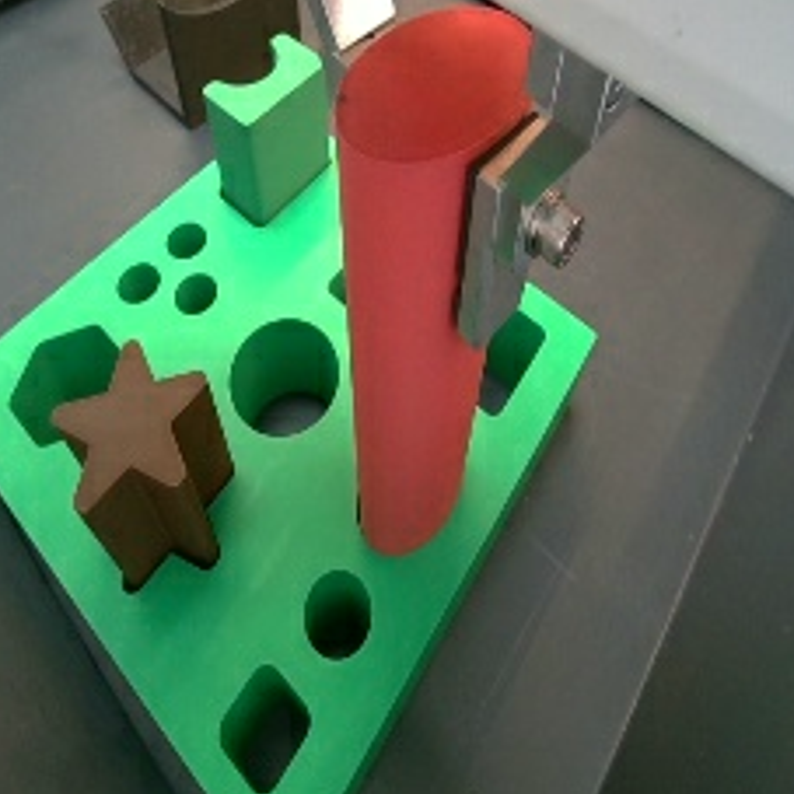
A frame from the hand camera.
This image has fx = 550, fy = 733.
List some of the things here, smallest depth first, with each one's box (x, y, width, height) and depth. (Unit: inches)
- brown star block: [52, 343, 182, 248]; 7.4 in
- green notched block: [203, 35, 126, 189]; 11.2 in

